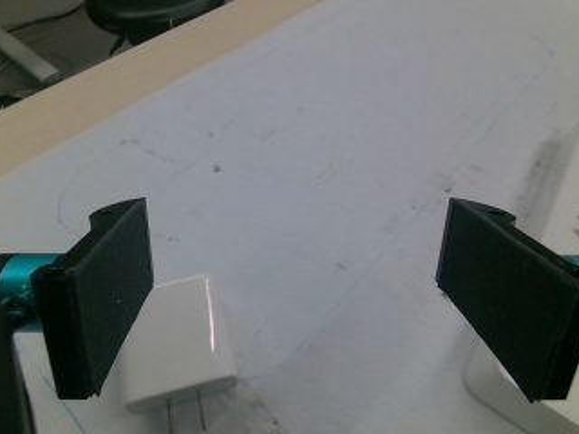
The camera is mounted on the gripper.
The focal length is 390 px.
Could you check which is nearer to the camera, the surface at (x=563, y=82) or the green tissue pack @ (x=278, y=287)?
I can't tell, because I don't see any green tissue pack.
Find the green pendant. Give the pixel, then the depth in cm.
This image doesn't seem to have a green pendant in it.
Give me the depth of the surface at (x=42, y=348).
The camera is 17.9 centimeters from the surface at (x=42, y=348).
